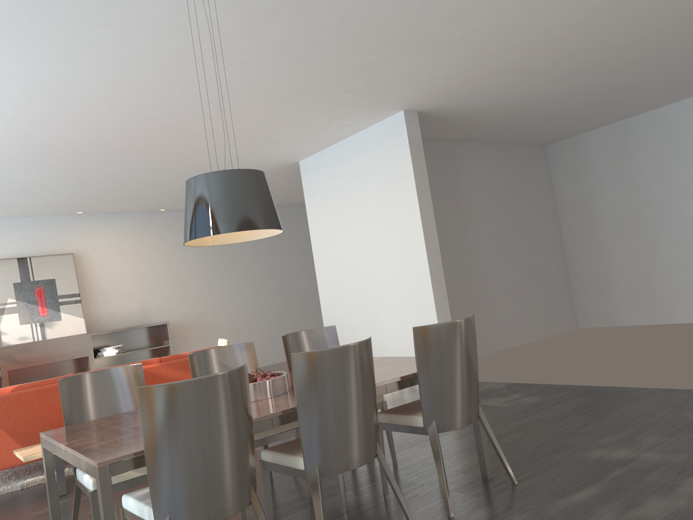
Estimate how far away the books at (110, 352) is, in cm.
961.2
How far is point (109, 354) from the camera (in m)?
9.591
